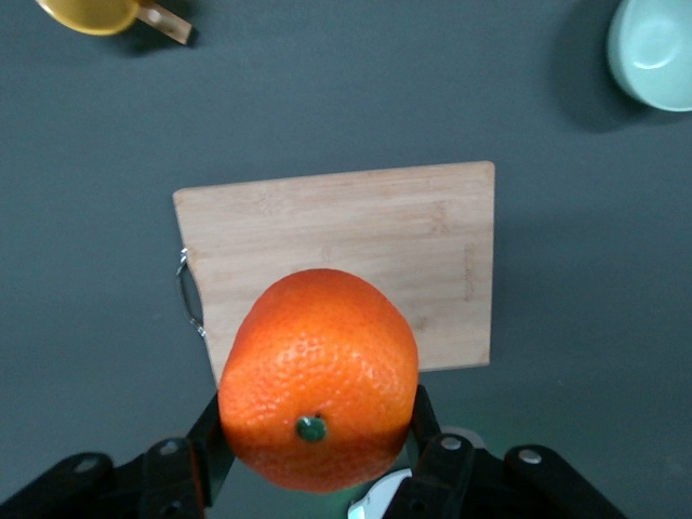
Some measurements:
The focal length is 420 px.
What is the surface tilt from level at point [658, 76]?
28°
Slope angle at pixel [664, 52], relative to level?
6°
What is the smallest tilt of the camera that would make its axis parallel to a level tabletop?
72°
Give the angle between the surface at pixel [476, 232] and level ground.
1°
